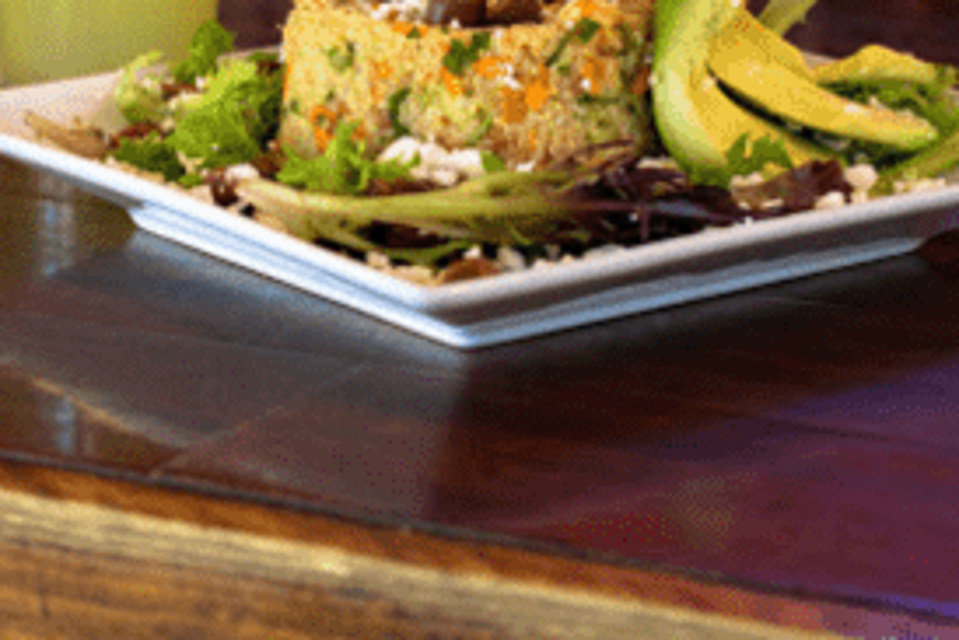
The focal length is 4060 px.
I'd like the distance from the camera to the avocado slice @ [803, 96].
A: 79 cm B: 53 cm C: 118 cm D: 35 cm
C: 118 cm
